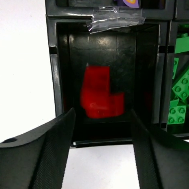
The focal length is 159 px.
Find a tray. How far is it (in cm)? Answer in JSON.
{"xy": [125, 55], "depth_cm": 23.9}
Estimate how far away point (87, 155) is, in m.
0.283
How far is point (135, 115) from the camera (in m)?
0.124
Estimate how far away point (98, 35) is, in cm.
22.8
